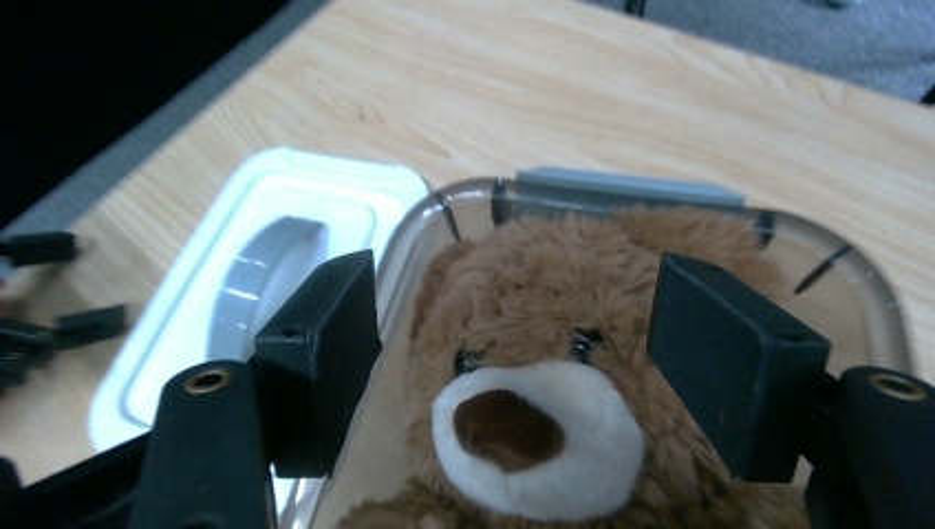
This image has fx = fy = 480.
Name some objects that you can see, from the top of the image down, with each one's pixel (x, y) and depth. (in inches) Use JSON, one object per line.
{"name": "white plastic lid", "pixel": [285, 212], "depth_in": 14.3}
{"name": "clear plastic container", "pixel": [841, 296], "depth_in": 5.9}

